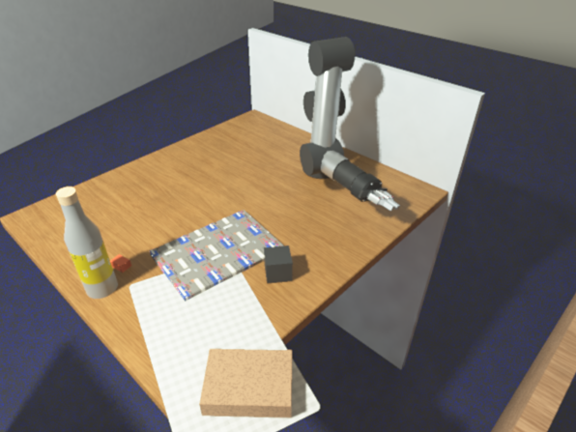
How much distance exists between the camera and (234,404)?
2.093ft

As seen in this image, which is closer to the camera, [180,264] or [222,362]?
[222,362]

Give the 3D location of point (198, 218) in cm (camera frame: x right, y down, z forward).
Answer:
(-21.3, 0.7, 103.7)

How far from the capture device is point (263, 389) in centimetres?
65.6

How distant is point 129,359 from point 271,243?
36.8 centimetres

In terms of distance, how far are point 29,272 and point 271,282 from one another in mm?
1618

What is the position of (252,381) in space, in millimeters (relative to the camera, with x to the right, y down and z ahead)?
(-54, 253, 667)

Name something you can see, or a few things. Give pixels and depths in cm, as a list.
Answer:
- block [278, 264]: 84.5 cm
- box [247, 384]: 66.3 cm
- book [213, 253]: 92.7 cm
- bottle [86, 247]: 76.4 cm

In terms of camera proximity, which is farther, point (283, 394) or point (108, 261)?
point (108, 261)

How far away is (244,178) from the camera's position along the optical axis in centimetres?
117.5

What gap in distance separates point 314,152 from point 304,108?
0.16 meters

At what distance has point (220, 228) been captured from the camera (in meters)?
0.99

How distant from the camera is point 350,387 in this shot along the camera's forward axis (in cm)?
156.0

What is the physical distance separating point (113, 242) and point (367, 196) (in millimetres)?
569

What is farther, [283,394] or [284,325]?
[284,325]

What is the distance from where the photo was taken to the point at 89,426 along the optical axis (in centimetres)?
144.0

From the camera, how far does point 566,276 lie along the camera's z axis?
1.99 meters

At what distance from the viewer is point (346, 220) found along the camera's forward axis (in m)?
1.03
